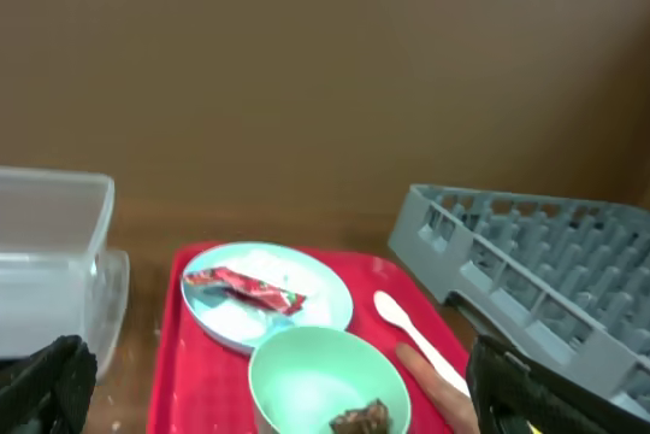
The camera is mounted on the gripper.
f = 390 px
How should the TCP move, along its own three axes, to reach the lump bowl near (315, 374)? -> Right 3.1 cm, down 19.9 cm and forward 17.4 cm
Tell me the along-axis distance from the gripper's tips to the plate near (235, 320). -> 22.6 cm
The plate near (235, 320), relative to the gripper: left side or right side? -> Left
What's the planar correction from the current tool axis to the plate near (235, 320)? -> Left 4.4 cm and down 18.3 cm
